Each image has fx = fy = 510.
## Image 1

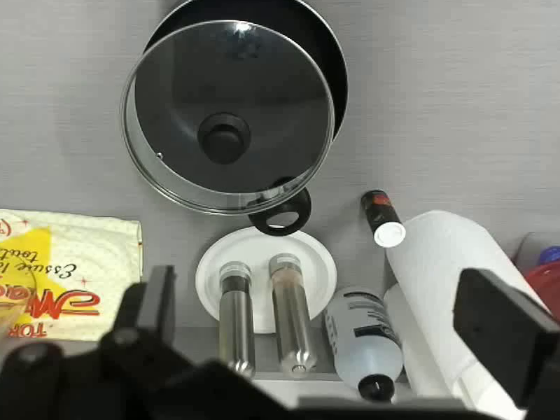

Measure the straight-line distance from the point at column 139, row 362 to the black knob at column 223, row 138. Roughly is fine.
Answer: 47 cm.
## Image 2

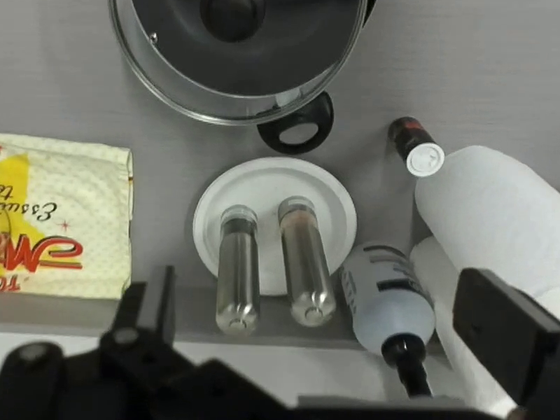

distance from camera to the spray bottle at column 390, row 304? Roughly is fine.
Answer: 65 cm.
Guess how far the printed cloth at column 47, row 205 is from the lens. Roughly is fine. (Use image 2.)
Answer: 70 cm.
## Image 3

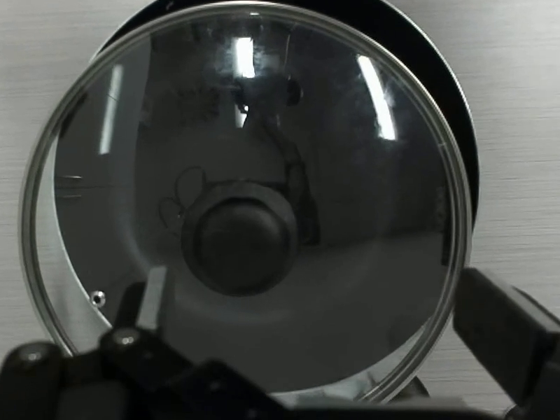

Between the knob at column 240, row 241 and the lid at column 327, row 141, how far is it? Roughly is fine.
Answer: 8 cm.
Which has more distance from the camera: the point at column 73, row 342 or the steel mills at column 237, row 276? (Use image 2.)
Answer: The point at column 73, row 342.
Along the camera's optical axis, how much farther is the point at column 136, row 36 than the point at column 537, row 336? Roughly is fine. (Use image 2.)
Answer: 38 cm.
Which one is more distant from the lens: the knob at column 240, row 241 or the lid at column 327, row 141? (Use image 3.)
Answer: The lid.
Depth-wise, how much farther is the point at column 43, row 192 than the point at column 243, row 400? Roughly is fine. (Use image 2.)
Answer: 61 cm.
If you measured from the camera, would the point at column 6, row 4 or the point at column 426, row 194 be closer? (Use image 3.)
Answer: The point at column 426, row 194.
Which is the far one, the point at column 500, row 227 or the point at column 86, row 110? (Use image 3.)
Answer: The point at column 500, row 227.
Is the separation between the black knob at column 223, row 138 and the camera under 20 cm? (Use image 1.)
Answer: No.
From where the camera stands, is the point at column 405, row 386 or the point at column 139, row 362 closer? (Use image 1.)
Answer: The point at column 139, row 362.
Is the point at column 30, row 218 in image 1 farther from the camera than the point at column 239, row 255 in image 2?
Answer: Yes.
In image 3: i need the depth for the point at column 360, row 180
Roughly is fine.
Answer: 29 cm.
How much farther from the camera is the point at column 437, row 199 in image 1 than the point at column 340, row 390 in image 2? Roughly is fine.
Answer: 11 cm.
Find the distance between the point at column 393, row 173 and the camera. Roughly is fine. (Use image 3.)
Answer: 29 cm.
